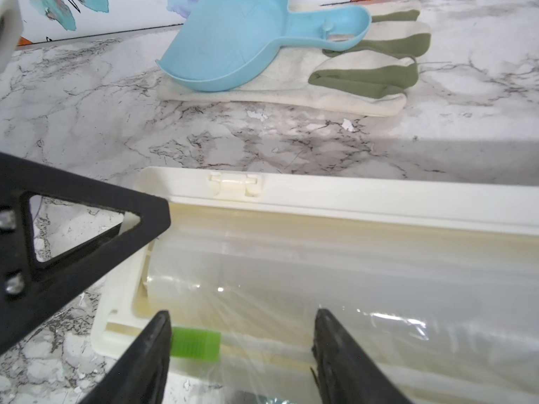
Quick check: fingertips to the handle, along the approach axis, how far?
Something like 0.174 m.

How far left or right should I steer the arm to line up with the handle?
Approximately 0.081 m to the right.

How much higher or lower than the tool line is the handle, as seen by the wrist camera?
Moving 0.114 m up aligns it.

